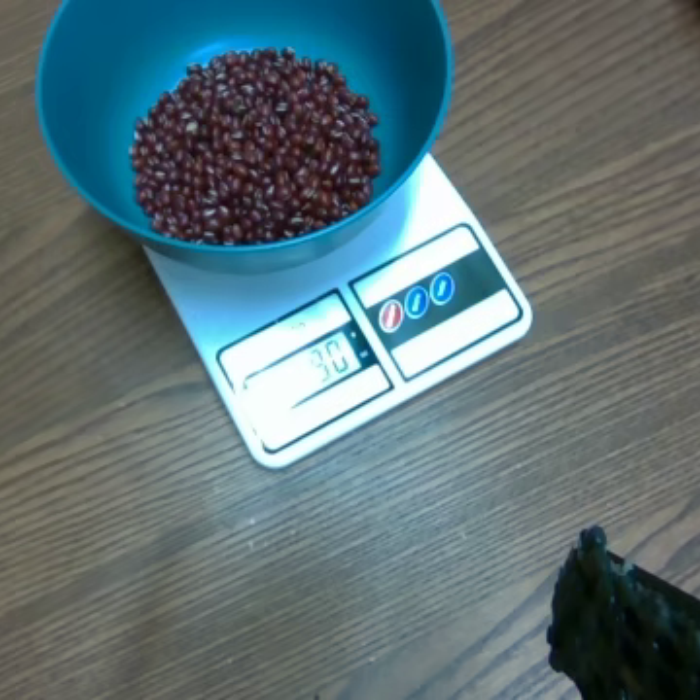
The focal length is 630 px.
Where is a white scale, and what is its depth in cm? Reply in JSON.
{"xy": [327, 337], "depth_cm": 30.3}
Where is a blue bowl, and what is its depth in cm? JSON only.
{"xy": [123, 45], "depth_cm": 29.7}
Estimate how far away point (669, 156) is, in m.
0.338
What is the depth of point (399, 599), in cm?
28.5
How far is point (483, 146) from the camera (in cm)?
34.8
